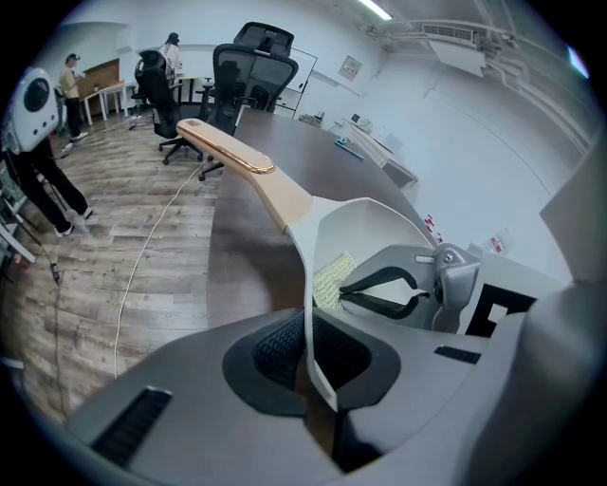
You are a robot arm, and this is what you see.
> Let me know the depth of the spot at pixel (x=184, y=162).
47.8 inches.
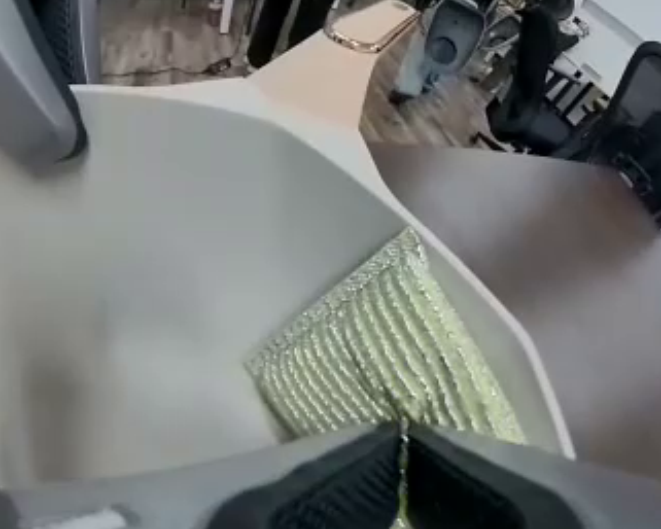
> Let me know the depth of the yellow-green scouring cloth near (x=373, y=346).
4.7 inches.
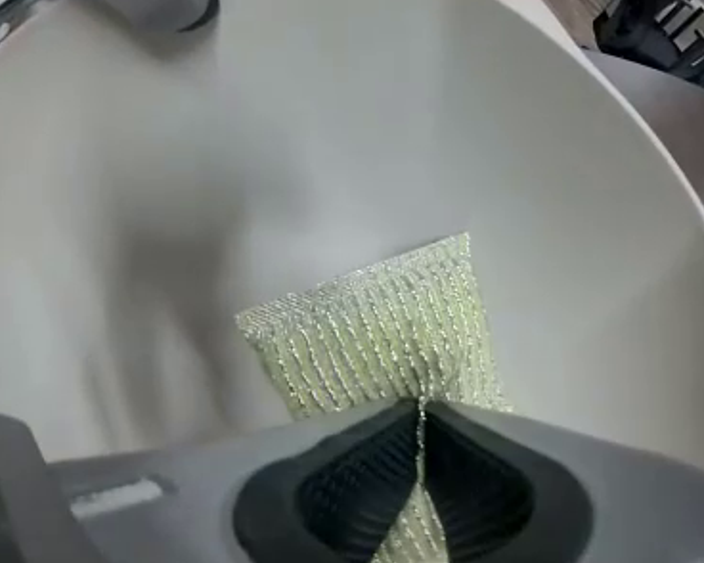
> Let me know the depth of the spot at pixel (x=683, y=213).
1.9 inches.
